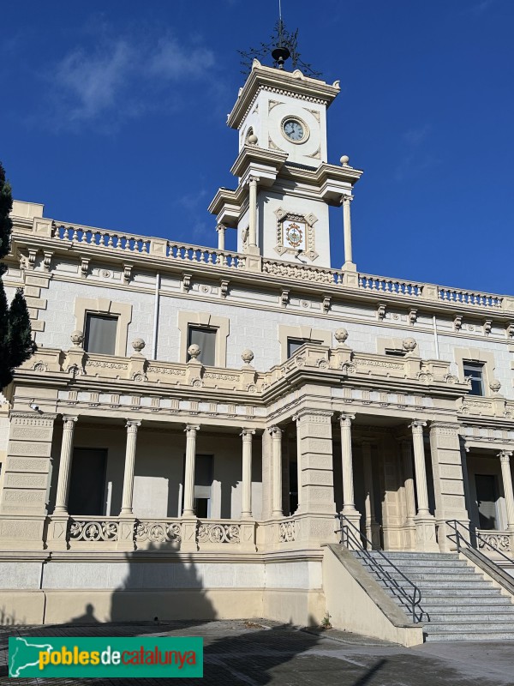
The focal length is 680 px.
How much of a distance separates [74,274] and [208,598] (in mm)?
11589

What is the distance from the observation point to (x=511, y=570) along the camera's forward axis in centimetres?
2159

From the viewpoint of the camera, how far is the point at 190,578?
19.5 metres

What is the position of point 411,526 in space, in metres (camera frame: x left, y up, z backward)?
(-4.84, -5.73, -21.22)

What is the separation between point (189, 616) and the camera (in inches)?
754

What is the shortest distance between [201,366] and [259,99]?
57.2 feet

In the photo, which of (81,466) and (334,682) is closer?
(334,682)

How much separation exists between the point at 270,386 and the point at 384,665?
10.9 meters

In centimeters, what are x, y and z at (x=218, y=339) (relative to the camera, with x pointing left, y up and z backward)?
(138, 11, -2447)

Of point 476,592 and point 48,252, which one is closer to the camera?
point 476,592

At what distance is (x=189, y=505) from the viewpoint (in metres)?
20.2

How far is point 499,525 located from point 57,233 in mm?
19608

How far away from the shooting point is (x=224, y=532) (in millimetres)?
20359

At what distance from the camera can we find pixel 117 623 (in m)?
18.1

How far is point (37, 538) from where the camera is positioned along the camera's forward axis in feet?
60.1

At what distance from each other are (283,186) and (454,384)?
1440 centimetres

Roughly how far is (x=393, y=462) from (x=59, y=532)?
10922 millimetres

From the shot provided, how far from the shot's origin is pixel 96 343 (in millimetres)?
23359

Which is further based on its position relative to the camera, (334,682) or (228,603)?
(228,603)

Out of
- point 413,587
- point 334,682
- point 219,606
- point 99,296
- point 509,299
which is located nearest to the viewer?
point 334,682

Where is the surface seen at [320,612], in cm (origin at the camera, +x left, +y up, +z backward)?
(-159, -672, -1691)

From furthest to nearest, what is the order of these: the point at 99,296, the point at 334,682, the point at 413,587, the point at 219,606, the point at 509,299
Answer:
the point at 509,299, the point at 99,296, the point at 219,606, the point at 413,587, the point at 334,682

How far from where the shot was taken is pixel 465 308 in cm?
2836
